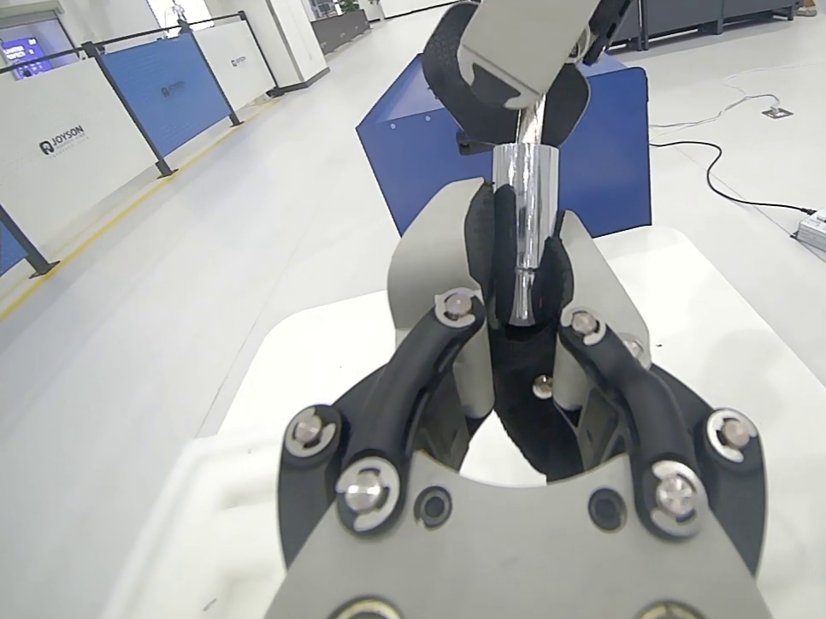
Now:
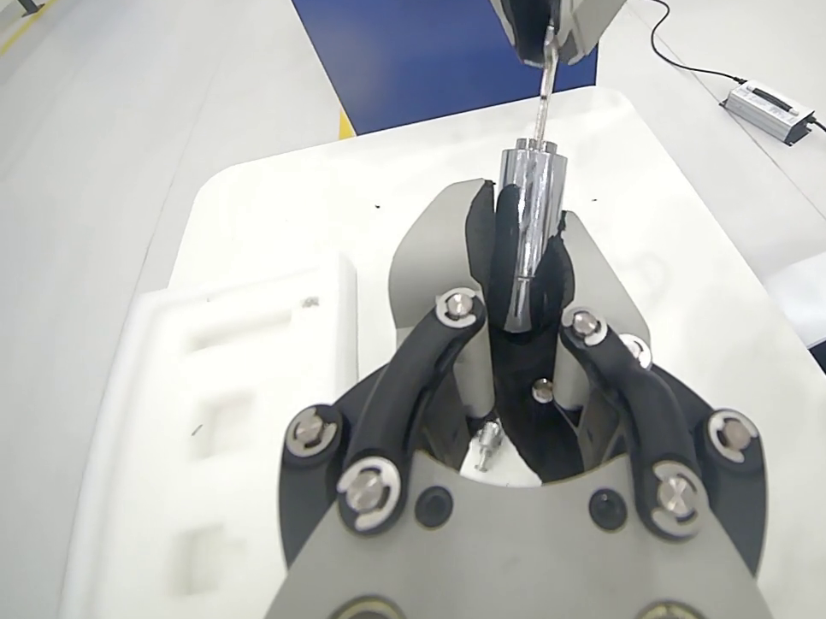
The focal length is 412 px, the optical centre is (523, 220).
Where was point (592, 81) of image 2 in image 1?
[647, 221]
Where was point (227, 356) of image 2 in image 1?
[256, 518]
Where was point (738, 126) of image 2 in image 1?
[816, 258]
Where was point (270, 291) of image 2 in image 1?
hidden
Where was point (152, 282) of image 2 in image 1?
[216, 425]
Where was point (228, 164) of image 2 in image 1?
[306, 308]
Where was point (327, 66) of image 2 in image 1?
[397, 218]
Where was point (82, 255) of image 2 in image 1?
[159, 392]
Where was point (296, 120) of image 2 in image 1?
[371, 267]
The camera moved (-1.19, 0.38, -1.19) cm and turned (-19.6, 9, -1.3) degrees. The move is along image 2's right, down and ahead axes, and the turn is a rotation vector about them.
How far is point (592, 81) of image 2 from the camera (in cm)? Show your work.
Same point in image 1: (647, 221)
Lens distortion: small
With the camera's turn undone = (647, 221) rotated by (19.6, -9, 1.3) degrees = (585, 79)
Parallax in x = 585 - 592 = -7 px, too small to triangulate
Estimated depth ≈ 67.4 cm
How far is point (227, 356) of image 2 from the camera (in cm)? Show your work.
Same point in image 1: (256, 518)
Lens distortion: too large to triangulate
Estimated depth ≈ 34.8 cm
